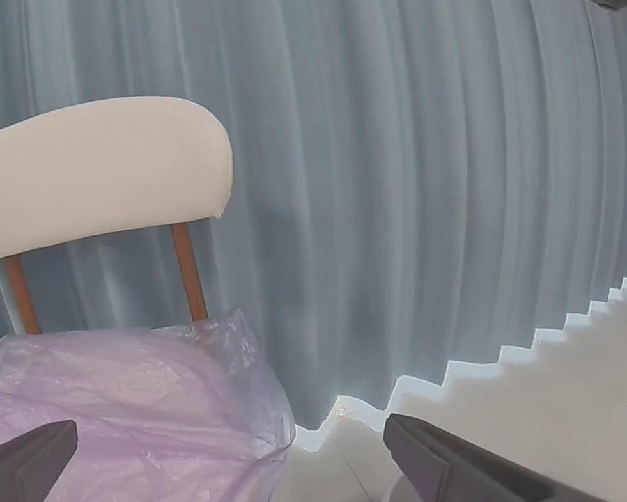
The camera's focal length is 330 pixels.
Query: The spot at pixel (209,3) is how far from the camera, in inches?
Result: Roughly 20.4 inches.
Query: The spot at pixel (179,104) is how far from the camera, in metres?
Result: Roughly 0.376 metres.
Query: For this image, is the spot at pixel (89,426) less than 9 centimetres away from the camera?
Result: No.
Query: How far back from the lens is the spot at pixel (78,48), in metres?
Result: Roughly 0.430 metres.
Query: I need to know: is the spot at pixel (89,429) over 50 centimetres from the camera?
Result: No.
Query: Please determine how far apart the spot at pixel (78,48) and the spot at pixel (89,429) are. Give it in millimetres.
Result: Roughly 605 millimetres.
